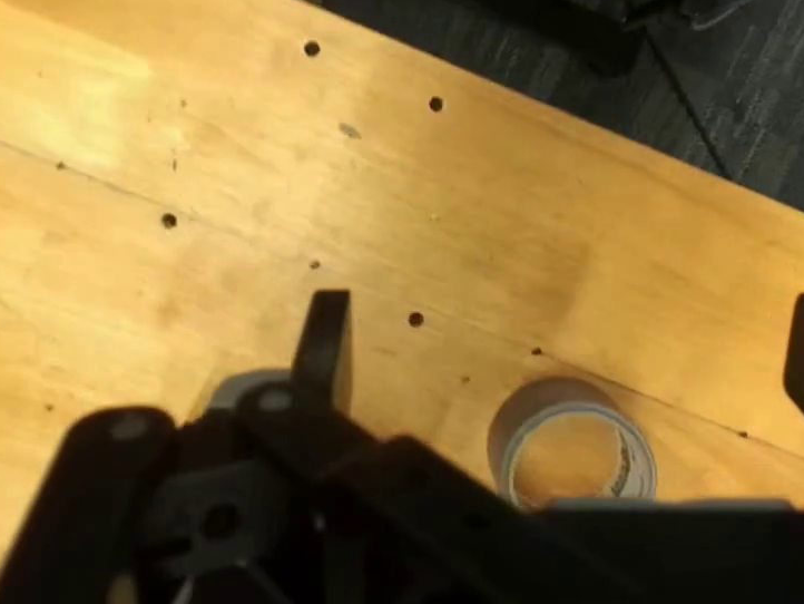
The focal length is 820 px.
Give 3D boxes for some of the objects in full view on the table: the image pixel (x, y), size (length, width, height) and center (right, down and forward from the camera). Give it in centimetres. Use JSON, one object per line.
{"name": "roll of tape", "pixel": [535, 405], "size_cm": [9.7, 6.9, 4.3], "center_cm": [10.0, 7.9, 50.0]}

